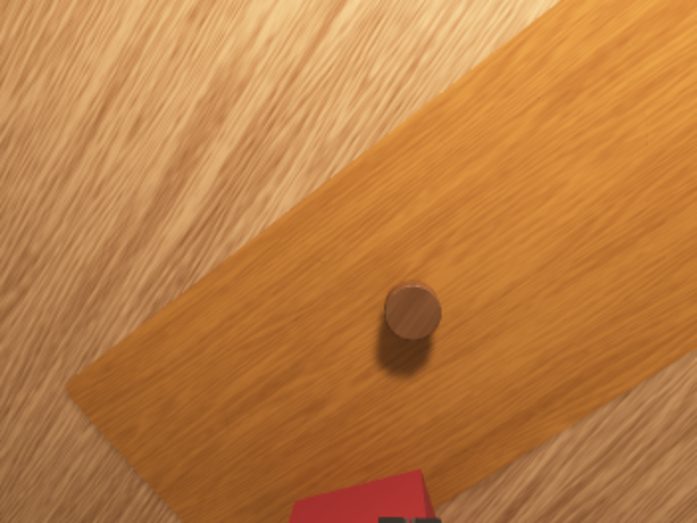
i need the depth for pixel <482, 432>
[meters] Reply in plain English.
The image puts pixel <482, 432> at a depth of 0.358m.
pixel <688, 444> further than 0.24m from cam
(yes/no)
yes
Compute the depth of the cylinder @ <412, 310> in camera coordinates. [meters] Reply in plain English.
The cylinder @ <412, 310> sits 0.328m from the camera.
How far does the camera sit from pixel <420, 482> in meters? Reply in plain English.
Seen from the camera, pixel <420, 482> lies at a depth of 0.348m.
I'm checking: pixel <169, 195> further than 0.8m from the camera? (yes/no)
no
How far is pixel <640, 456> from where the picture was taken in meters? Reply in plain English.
The distance between the lens and pixel <640, 456> is 0.353m.
